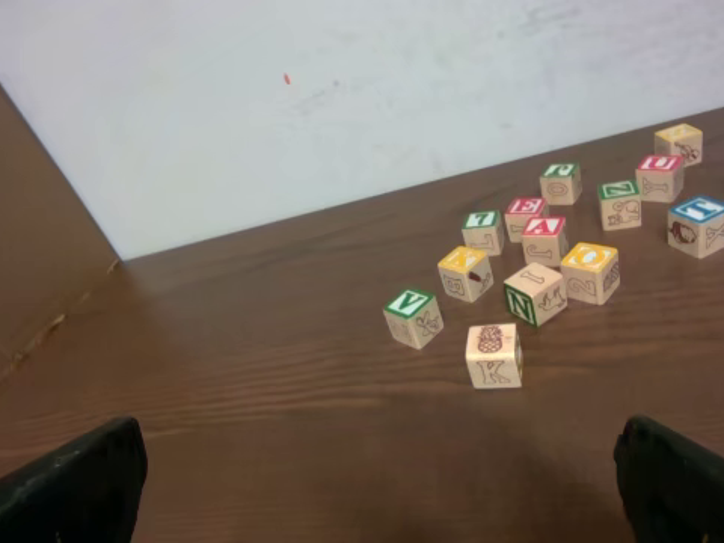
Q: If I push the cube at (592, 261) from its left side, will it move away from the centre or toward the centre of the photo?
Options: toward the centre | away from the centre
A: away from the centre
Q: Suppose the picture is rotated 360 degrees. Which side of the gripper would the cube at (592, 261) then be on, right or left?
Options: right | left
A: right
